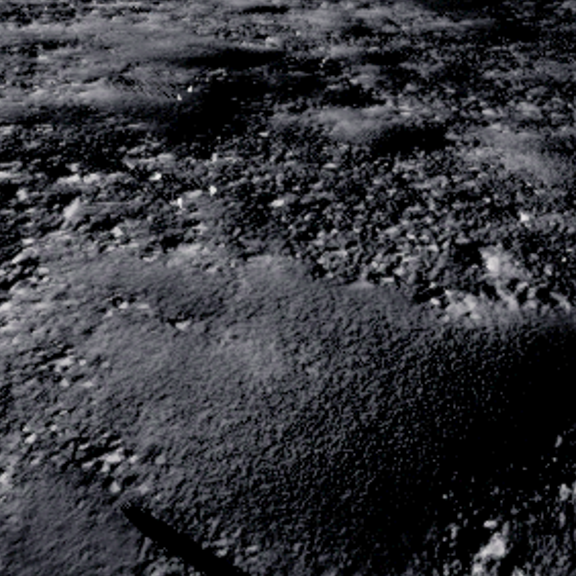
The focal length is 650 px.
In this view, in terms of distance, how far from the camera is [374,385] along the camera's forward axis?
1.88 meters

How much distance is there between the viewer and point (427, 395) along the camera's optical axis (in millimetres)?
1889

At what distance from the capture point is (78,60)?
4.47 m

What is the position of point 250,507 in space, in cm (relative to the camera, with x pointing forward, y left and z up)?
(142, 9, -48)

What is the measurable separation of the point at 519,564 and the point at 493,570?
0.07m

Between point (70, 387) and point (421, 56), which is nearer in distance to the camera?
point (70, 387)

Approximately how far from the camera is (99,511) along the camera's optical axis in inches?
51.7

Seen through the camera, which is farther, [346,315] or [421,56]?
[421,56]

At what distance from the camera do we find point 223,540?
1.33 metres

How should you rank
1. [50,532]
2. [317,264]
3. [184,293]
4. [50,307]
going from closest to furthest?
[50,532] → [50,307] → [184,293] → [317,264]

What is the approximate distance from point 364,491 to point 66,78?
11.5ft

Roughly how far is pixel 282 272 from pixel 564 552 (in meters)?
1.19

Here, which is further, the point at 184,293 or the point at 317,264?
the point at 317,264

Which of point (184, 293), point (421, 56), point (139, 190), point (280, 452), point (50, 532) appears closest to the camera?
point (50, 532)

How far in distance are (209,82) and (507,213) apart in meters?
2.34

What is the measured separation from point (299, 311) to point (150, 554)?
40.7 inches

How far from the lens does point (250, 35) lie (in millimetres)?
6118

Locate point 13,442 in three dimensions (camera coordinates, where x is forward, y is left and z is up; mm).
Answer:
(1418, 642, -361)

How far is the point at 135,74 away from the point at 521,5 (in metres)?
6.92

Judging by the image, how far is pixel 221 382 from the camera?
1755mm

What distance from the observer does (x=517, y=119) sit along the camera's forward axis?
474 centimetres

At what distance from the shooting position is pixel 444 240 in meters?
2.79

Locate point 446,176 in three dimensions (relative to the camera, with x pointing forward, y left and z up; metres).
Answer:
(3.49, -0.74, 0.54)
